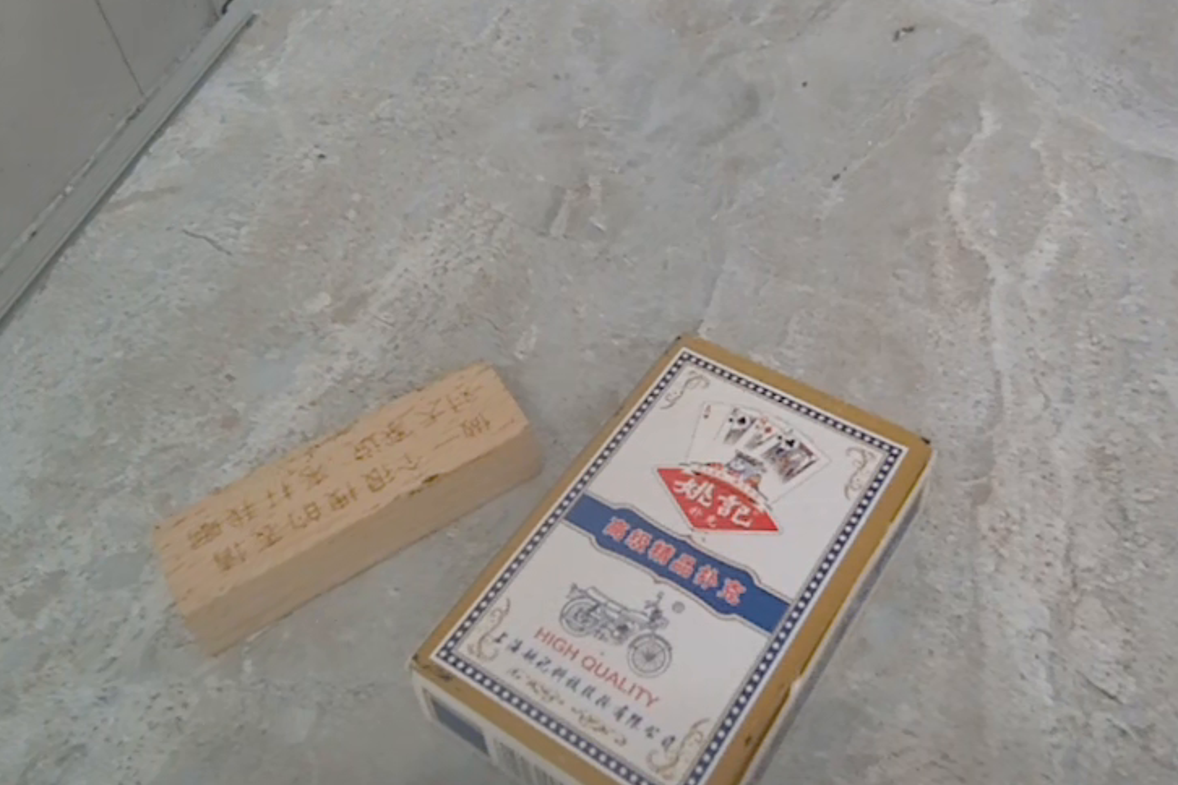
Q: Okay, the playing-card box versus the wooden block: which one's closer to the camera? Answer in a sentence.
A: Between the wooden block and the playing-card box, the nearer to the camera turns out to be the playing-card box.
Q: Looking at the wooden block, how wide is it? [cm] Answer in a sentence.
A: In reality, the wooden block is 2.8 centimeters wide.
